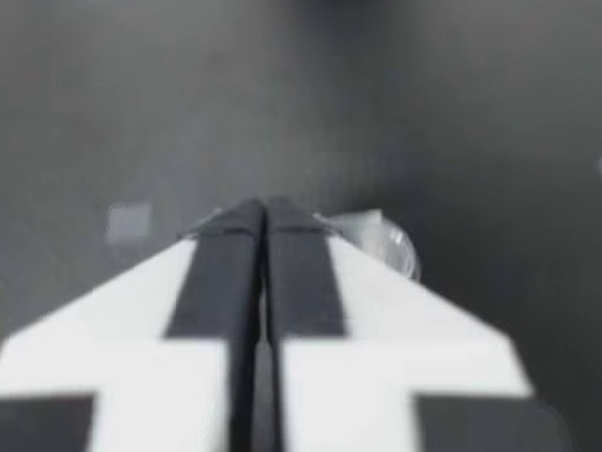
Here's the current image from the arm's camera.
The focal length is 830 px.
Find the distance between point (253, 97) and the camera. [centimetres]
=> 41.6 cm
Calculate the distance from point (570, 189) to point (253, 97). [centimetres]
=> 15.8 cm
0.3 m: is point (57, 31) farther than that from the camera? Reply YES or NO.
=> YES
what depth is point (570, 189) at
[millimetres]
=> 351 mm
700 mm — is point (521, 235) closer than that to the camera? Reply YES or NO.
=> YES
